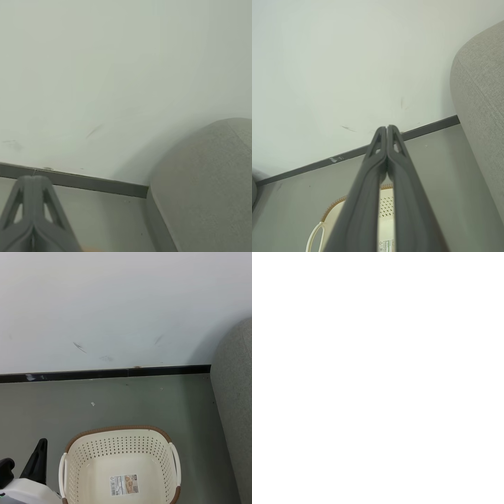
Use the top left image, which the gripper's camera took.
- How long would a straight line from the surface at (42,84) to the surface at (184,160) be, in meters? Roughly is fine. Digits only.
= 0.32
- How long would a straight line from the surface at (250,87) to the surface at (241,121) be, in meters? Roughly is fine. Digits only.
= 0.09
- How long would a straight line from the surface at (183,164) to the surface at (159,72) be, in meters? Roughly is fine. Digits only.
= 0.19
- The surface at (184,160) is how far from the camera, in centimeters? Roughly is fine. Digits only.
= 63
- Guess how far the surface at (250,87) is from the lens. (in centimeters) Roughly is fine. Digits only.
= 67
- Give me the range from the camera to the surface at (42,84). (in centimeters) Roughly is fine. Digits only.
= 53
